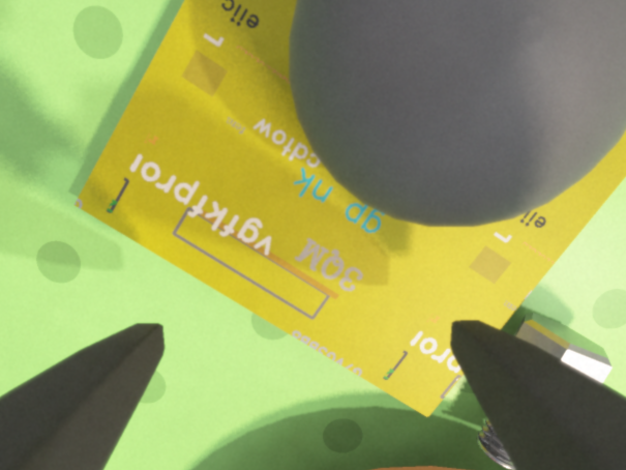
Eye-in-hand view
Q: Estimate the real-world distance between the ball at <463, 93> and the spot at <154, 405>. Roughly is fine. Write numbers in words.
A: fifteen centimetres
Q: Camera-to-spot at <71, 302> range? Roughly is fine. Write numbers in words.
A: fifteen centimetres
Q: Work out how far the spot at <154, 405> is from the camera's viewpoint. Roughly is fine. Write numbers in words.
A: sixteen centimetres
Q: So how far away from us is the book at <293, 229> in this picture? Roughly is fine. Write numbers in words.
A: fourteen centimetres
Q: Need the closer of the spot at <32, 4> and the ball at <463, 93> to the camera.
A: the ball at <463, 93>
